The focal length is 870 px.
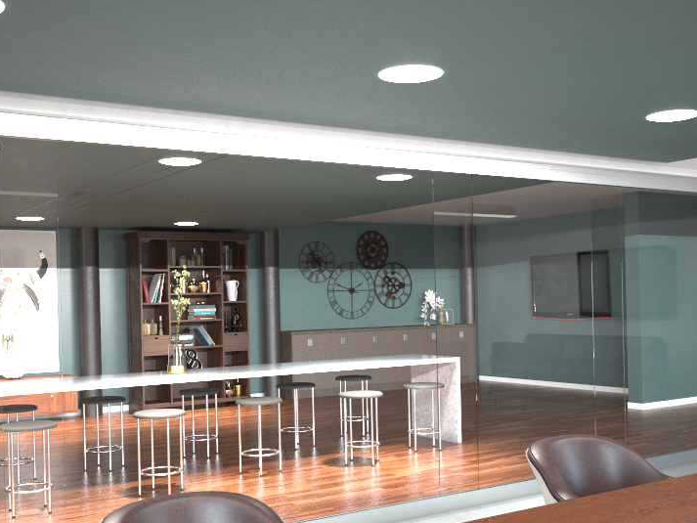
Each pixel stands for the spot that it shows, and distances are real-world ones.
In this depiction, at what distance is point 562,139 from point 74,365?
6492 mm

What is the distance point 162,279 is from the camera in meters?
9.60

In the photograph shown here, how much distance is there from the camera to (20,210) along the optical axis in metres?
3.59

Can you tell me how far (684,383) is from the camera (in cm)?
592

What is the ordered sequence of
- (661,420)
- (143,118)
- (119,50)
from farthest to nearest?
(661,420), (143,118), (119,50)

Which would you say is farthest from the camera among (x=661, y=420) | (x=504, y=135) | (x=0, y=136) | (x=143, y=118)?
(x=661, y=420)

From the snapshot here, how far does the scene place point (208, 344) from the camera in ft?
32.4

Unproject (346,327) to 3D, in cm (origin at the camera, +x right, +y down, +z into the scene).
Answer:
(-2, 88, 1139)

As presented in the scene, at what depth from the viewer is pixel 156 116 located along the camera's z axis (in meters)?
3.83

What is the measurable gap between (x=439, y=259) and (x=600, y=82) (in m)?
1.54

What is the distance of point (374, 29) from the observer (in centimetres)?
279

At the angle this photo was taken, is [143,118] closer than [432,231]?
Yes

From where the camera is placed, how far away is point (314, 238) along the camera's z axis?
1119cm

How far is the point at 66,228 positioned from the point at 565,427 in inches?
244

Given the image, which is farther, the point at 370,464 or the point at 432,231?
the point at 432,231

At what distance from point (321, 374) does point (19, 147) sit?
737 cm

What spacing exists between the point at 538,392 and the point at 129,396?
5.81 m

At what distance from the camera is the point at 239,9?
2569mm

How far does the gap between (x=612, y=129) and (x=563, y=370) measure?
154 cm

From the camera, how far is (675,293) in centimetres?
591

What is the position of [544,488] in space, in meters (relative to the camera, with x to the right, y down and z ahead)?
(0.53, 0.61, 2.30)

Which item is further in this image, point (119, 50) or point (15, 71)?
point (15, 71)

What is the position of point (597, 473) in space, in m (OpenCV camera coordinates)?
(0.73, 0.62, 2.50)
